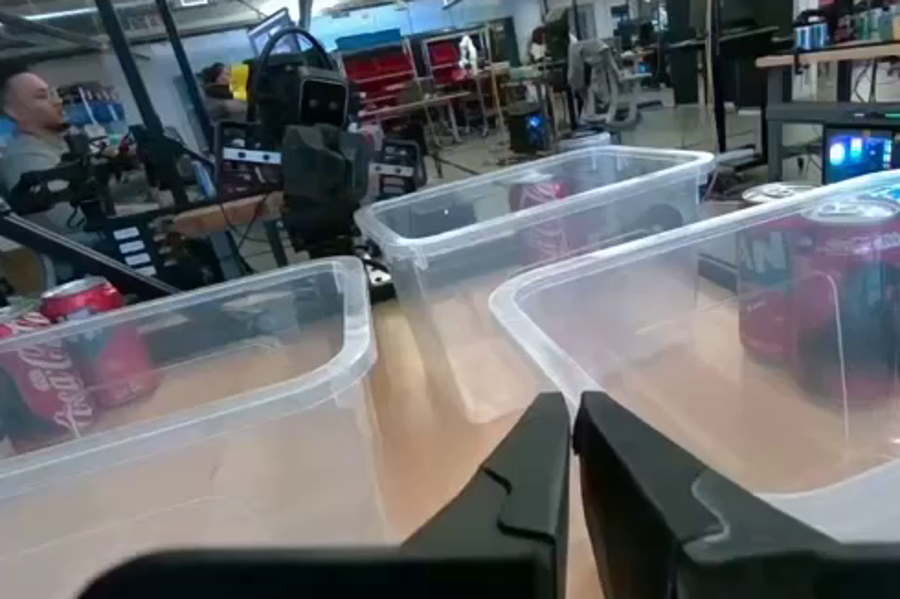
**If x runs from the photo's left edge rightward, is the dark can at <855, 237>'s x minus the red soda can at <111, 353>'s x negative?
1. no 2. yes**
1

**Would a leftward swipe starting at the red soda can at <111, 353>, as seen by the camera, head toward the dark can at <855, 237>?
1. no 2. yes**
1

